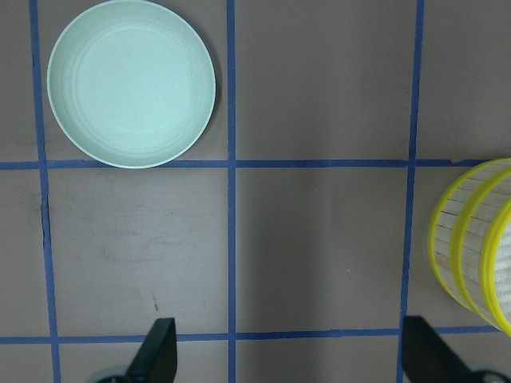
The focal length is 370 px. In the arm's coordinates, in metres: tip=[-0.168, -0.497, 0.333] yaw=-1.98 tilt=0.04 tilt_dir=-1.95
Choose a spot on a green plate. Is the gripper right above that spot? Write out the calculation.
Green plate: pixel (132, 75)
Where the gripper would land: (255, 209)
Error right in the picture ≈ -0.155 m
Error up in the picture ≈ 0.174 m
Picture right, in the arm's axes = (cos(yaw), sin(yaw)) = (cos(-1.98), sin(-1.98)) = (-0.398, -0.917)
Picture up, in the arm's axes = (-sin(yaw), cos(yaw)) = (0.917, -0.398)
Move = error right × picture right + error up × picture up = -0.155 × (-0.398, -0.917) + 0.174 × (0.917, -0.398) = (0.221, 0.073) m
Target = tip + move = (-0.168, -0.497) + (0.221, 0.073) = (0.053, -0.424) m
Length of the move = √(0.221² + 0.073²) = 0.233 m
Lined up (within 0.02 m)? 0.233 ≥ 0.02, so no
